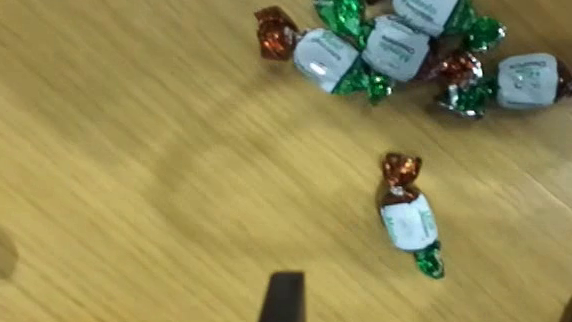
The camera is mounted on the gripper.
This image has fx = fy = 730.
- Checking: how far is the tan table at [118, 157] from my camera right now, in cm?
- about 32.0 centimetres
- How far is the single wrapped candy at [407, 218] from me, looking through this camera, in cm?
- about 29.2 centimetres
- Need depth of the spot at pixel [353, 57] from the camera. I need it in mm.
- about 276 millimetres
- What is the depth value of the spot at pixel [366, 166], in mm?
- about 300 millimetres
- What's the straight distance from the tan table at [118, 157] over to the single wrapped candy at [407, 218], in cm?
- about 12.4 centimetres
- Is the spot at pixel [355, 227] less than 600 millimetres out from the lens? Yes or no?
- yes
